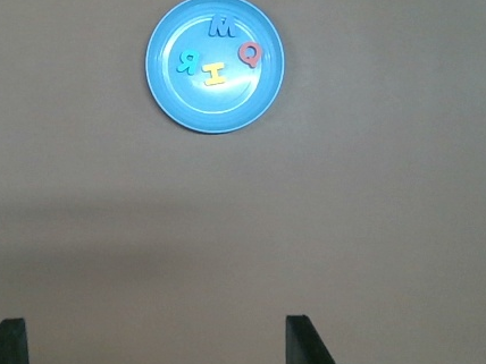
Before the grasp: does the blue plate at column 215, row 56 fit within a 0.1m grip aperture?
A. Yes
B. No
B
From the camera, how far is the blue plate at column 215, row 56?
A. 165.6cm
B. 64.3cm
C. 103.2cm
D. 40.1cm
B
